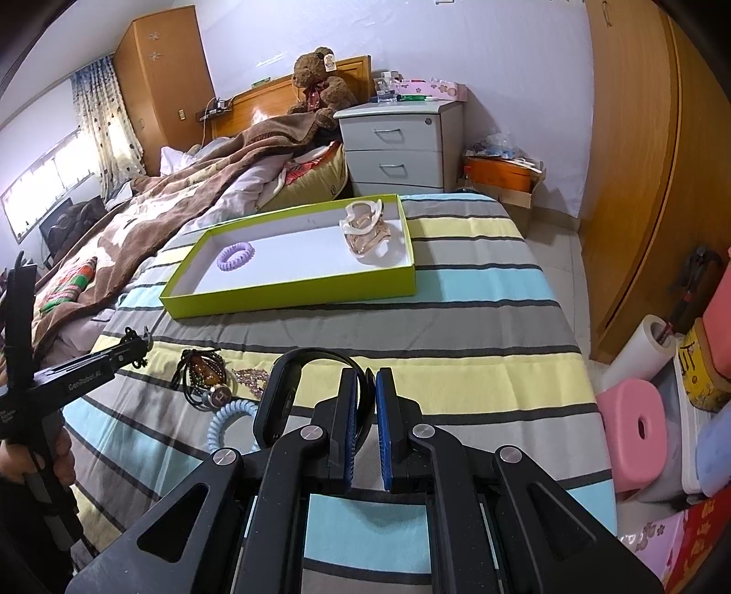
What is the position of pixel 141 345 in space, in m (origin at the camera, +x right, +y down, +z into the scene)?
(-0.213, 0.037, 0.205)

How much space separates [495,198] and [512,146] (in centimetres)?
30.8

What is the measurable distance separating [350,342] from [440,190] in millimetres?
901

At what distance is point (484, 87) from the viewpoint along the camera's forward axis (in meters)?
0.892

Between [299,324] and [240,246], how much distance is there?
7.19 inches

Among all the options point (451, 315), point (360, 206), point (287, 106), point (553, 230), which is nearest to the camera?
point (451, 315)

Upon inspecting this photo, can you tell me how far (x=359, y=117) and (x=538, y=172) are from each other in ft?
2.408

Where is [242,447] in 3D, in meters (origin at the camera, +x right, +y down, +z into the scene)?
(-0.086, 0.100, 0.169)

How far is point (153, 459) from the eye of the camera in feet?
0.525

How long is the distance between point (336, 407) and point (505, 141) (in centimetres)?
135.3

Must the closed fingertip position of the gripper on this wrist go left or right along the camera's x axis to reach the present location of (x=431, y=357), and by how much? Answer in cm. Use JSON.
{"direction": "right", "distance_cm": 4.9}

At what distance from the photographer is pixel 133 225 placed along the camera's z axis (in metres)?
0.733

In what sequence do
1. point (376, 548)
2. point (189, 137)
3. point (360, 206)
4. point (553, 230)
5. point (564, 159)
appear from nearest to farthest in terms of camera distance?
point (376, 548) < point (360, 206) < point (564, 159) < point (553, 230) < point (189, 137)

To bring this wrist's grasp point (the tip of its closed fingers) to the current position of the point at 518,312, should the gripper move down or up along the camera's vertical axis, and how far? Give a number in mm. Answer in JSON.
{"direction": "up", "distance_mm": 32}

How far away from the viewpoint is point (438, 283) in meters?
0.256

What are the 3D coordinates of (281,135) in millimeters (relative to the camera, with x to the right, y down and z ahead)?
(-334, -696, 958)

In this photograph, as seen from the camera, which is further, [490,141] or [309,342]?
[490,141]

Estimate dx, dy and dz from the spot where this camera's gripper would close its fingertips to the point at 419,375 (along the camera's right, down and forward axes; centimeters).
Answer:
(3.8, 1.2, 6.4)

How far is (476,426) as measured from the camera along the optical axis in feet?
0.518

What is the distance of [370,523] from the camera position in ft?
0.416

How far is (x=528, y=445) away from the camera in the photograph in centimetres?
14.0

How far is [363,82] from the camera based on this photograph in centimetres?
105.1

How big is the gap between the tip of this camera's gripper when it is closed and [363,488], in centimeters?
7.4

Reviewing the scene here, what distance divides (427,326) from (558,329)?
0.379 ft

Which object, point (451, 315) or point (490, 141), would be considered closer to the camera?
point (451, 315)

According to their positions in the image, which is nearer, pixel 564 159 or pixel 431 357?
pixel 431 357

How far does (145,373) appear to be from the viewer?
8.97 inches
